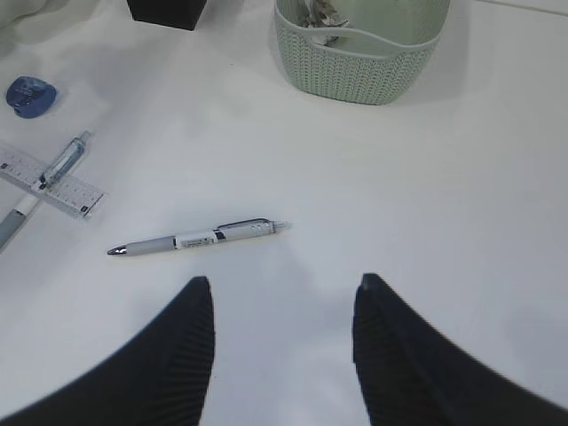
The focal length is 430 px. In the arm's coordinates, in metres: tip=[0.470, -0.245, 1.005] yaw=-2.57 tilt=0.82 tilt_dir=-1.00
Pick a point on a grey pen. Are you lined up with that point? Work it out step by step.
Grey pen: at (235, 231)
Where the gripper would land if lowered vertically: (276, 344)
Error right in the image ≈ -0.034 m
Error up in the image ≈ 0.091 m
Image right, in the arm's axes = (cos(yaw), sin(yaw)) = (cos(-2.57), sin(-2.57)) = (-0.841, -0.541)
Image up, in the arm's axes = (-sin(yaw), cos(yaw)) = (0.541, -0.841)
Move = error right × image right + error up × image up = -0.034 × (-0.841, -0.541) + 0.091 × (0.541, -0.841) = (0.078, -0.058) m
New position = tip + move = (0.470, -0.245) + (0.078, -0.058) = (0.548, -0.303) m
Distance to move = √(0.078² + (-0.058)²) = 0.097 m
Lined up (within 0.02 m)? 0.097 ≥ 0.02, so no
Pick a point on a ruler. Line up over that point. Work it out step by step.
Ruler: at (69, 195)
Where the gripper would land if lowered vertically: (276, 344)
Error right in the image ≈ -0.181 m
Error up in the image ≈ 0.129 m
Image right, in the arm's axes = (cos(yaw), sin(yaw)) = (cos(-2.57), sin(-2.57)) = (-0.841, -0.541)
Image up, in the arm's axes = (-sin(yaw), cos(yaw)) = (0.541, -0.841)
Move = error right × image right + error up × image up = -0.181 × (-0.841, -0.541) + 0.129 × (0.541, -0.841) = (0.222, -0.011) m
New position = tip + move = (0.470, -0.245) + (0.222, -0.011) = (0.692, -0.256) m
Distance to move = √(0.222² + (-0.011)²) = 0.222 m
Lined up to begin with (within 0.02 m)? 0.222 ≥ 0.02, so no
